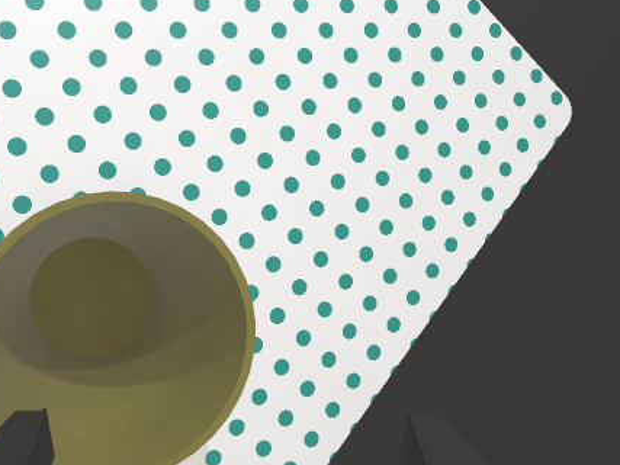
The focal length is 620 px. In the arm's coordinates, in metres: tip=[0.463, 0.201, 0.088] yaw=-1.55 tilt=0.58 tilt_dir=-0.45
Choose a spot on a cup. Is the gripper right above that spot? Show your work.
Cup: at (111, 334)
Going straight down, the gripper lands at: (117, 305)
Error right in the picture: about -0.003 m
Error up in the picture: about -0.014 m
Picture right, in the arm's axes = (cos(yaw), sin(yaw)) = (cos(-1.55), sin(-1.55)) = (0.021, -1.000)
Picture up, in the arm's axes = (-sin(yaw), cos(yaw)) = (1.000, 0.021)
Move = error right * picture right + error up * picture up = -0.003 * (0.021, -1.000) + (-0.014) * (1.000, 0.021) = (-0.014, 0.003) m
Goal = tip + move = (0.463, 0.201) + (-0.014, 0.003) = (0.449, 0.204) m
Length of the move = sqrt((-0.014)^2 + 0.003^2) = 0.014 m
Lined up (within 0.02 m)? 0.014 < 0.02, so yes
